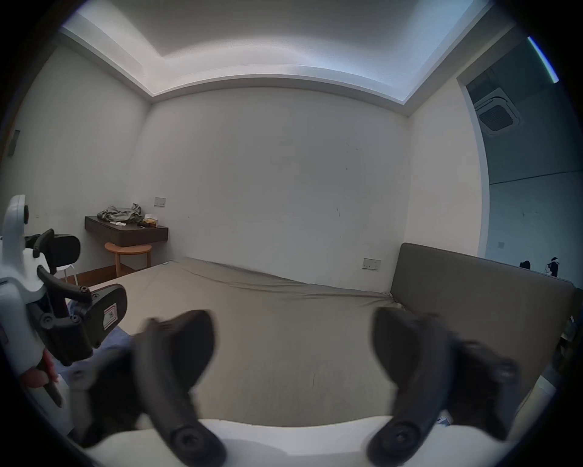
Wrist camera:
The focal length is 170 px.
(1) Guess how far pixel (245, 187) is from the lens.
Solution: 144.6 cm
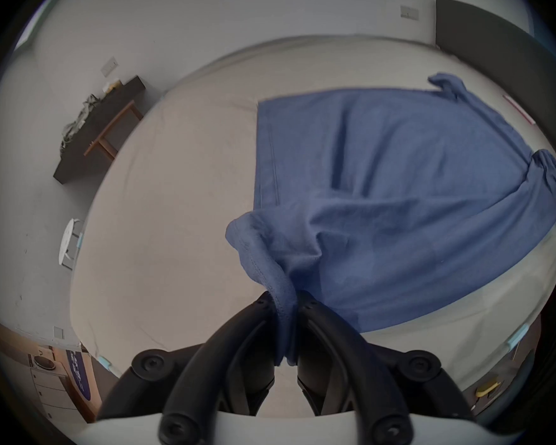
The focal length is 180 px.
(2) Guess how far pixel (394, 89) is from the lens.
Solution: 25.6 cm
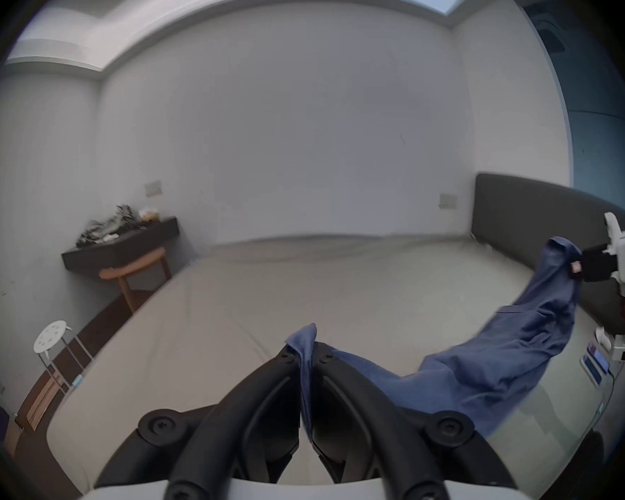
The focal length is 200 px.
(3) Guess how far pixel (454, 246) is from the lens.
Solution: 110.1 cm
